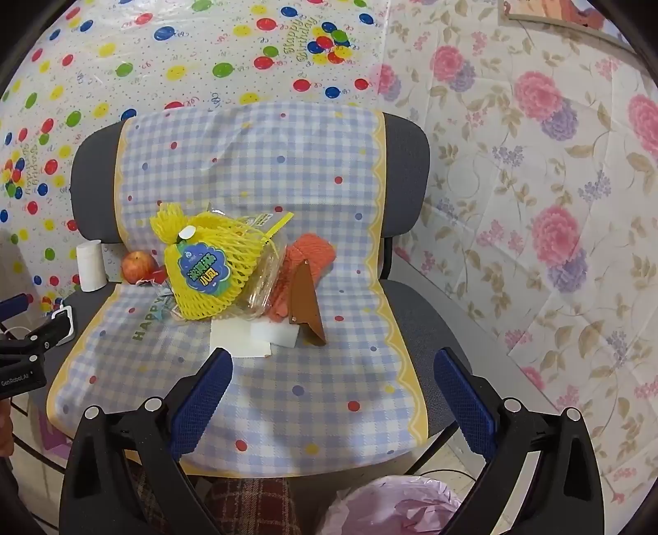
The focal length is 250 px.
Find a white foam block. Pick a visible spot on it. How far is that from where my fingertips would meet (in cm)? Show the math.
Where the fingertips would meet: at (333, 350), depth ~ 12.9 cm
White foam block: at (282, 333), depth ~ 35.2 cm
Forward = object depth - fingertip depth = 35.2 - 12.9 = 22.3 cm
Right of the fingertips ~ -7.1 cm
Down from the fingertips ~ 3.9 cm
Total distance = sqrt(forward**2 + right**2 + down**2) = sqrt(22.3**2 + (-7.1)**2 + 3.9**2) = 23.7 cm
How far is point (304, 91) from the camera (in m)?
0.557
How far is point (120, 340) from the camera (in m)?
0.304
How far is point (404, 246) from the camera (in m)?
0.722
